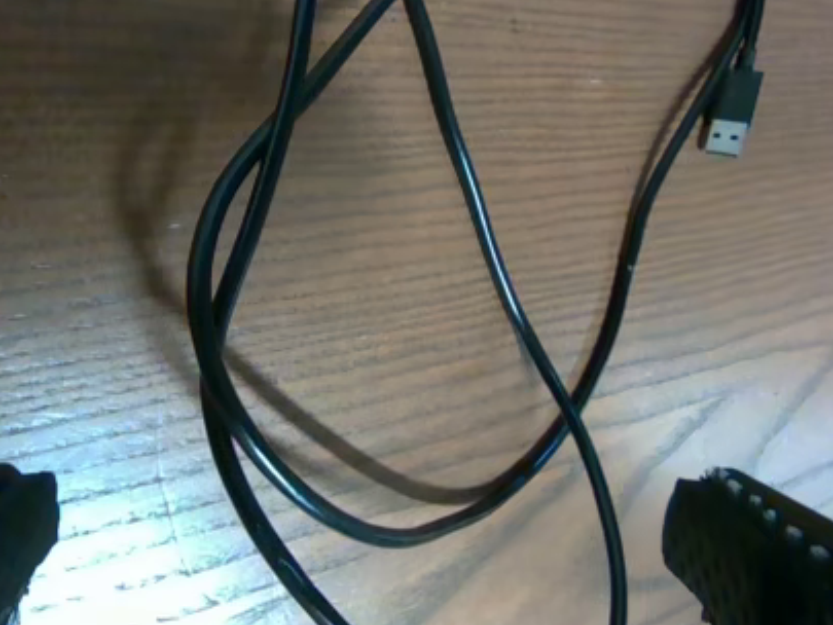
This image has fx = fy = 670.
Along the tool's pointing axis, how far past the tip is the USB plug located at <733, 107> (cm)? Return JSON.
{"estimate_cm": 18.0}
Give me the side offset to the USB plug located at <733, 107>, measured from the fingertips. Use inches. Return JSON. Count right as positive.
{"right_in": 5.4}
